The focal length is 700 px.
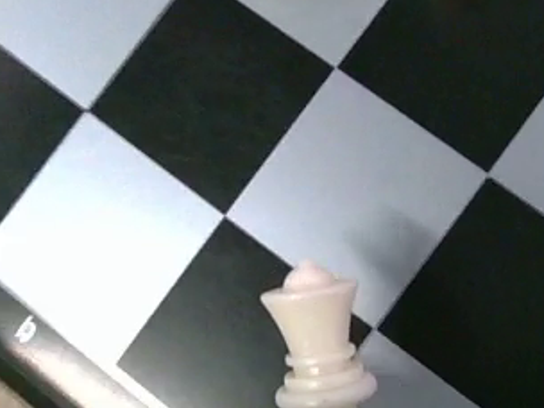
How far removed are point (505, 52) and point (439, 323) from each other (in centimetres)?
4.7

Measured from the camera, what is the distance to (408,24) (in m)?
0.12

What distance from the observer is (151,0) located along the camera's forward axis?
0.13 meters

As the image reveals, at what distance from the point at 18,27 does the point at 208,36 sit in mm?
35

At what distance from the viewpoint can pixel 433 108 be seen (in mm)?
116

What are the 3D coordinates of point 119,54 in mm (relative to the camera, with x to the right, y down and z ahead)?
(-27, -26, 127)

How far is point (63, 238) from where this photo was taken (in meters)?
0.12

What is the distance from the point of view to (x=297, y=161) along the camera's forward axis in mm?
119

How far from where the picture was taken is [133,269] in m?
0.12

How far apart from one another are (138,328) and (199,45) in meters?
0.05

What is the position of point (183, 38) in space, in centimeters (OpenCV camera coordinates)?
(-1.5, -2.9, 12.5)

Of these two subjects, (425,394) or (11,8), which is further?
(11,8)

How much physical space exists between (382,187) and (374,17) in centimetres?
3.0

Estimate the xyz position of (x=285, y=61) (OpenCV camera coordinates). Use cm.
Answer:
(0.3, -2.5, 12.2)

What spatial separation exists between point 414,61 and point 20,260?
3.01 inches

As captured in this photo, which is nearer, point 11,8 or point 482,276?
point 482,276

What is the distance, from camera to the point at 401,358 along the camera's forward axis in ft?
0.37

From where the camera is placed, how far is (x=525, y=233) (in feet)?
0.36

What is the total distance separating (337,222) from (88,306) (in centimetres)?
4.5

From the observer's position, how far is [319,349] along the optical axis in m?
0.08
